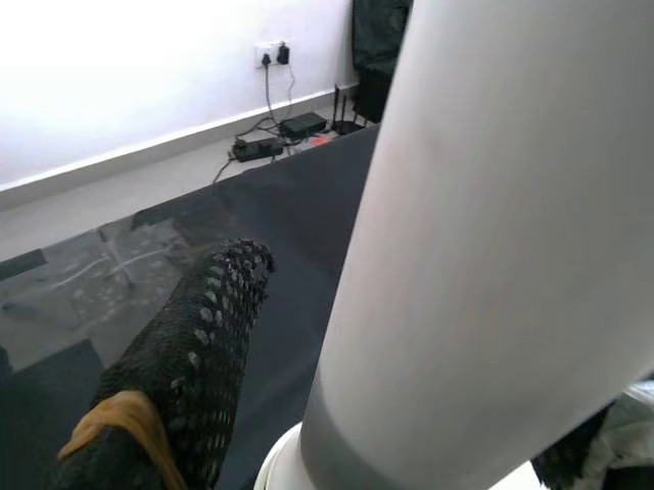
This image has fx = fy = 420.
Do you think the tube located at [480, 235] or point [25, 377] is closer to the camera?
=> The tube located at [480, 235] is in front.
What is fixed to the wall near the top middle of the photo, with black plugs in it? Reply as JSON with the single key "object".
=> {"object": "power outlet"}
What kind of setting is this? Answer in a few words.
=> indoors, beside a white wall
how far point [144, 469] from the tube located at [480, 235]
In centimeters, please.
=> About 6 centimeters, straight-line.
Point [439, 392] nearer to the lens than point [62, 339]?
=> Yes.
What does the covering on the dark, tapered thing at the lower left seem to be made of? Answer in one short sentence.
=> It seems to be made of a black, net-like mesh.
